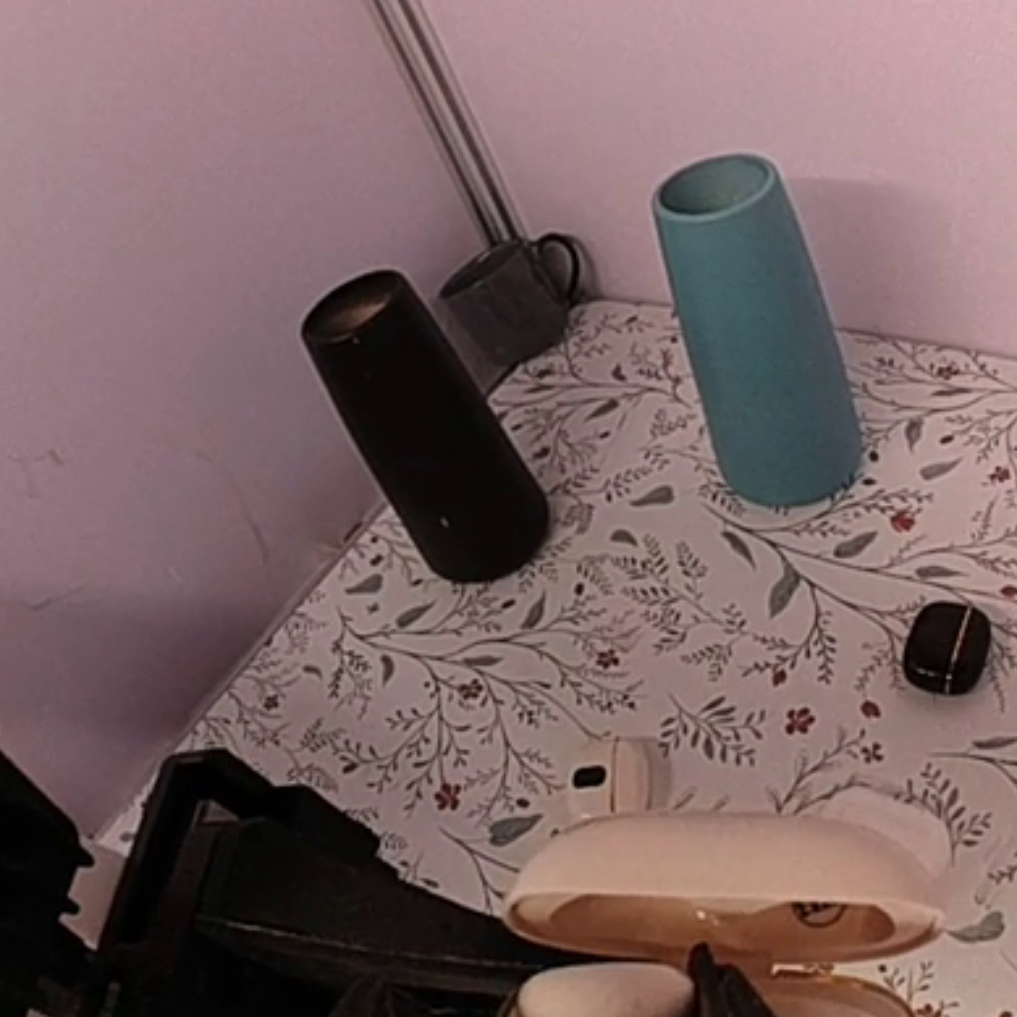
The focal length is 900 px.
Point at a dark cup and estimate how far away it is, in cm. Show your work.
Location: (512, 300)
Endpoints: (493, 248), (556, 342)
Size in the image = sqrt((556 - 493)^2 + (342 - 248)^2) = 113 px
Real size ≈ 10.4 cm
Depth = focal length * real size / size in the image = 900 * 10.4 / 113 = 82.8 cm
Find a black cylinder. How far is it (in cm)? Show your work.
Location: (436, 449)
Endpoints: (369, 464), (480, 395)
Size in the image = sqrt((480 - 369)^2 + (464 - 395)^2) = 131 px
Real size ≈ 8.2 cm
Depth = focal length * real size / size in the image = 900 * 8.2 / 131 = 56.3 cm
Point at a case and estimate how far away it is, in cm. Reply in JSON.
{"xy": [790, 897], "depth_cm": 9.0}
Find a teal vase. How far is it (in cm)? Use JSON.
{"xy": [761, 344], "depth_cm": 47.2}
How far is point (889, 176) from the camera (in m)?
0.533
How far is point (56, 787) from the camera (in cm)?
62.7
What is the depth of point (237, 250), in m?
0.642
